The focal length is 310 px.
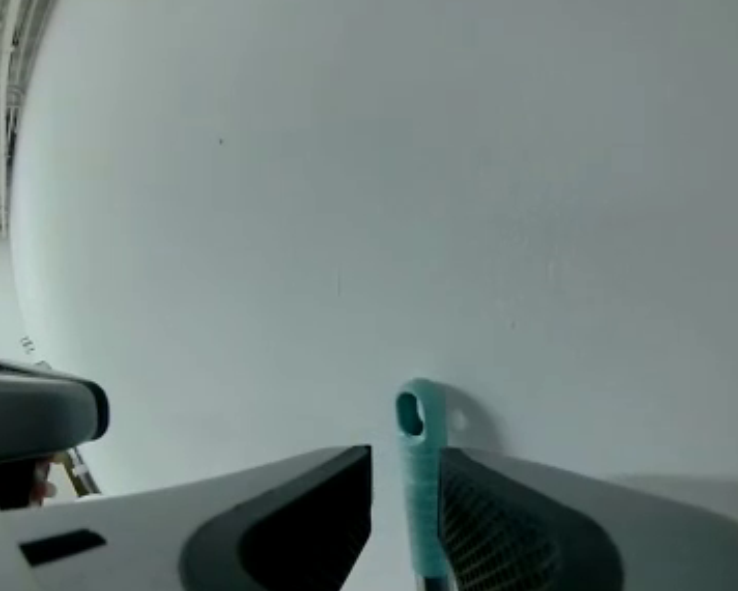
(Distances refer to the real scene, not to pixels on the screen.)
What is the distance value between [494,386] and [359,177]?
10.7 centimetres

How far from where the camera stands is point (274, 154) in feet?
0.511

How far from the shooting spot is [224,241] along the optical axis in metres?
0.191

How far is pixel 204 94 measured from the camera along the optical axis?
0.591ft

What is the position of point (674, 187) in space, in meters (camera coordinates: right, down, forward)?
(0.100, -0.036, 0.071)

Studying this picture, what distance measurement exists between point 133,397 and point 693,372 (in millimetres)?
520

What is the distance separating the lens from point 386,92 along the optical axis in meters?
0.117

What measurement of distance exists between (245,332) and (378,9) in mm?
192

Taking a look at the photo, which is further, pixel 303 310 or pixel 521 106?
pixel 303 310

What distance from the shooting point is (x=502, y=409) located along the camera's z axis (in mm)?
121

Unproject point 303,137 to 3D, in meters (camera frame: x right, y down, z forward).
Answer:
(-0.034, -0.077, 0.144)

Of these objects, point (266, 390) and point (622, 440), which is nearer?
point (622, 440)

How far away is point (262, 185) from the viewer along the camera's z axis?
0.540 feet

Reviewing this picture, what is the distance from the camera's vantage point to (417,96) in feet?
0.365

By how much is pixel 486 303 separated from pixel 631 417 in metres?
0.075

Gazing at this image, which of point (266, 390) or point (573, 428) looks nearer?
point (573, 428)

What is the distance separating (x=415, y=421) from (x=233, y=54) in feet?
0.776

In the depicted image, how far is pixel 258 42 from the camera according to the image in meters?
0.149

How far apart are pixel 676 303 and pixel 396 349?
0.114 m

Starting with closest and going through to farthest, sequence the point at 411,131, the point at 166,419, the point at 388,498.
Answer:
the point at 411,131
the point at 388,498
the point at 166,419

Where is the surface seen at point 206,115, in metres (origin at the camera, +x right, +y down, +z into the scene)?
(-0.111, -0.117, 0.182)

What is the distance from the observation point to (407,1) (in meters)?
0.103

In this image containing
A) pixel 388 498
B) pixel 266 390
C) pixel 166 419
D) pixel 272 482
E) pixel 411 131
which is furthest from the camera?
pixel 166 419
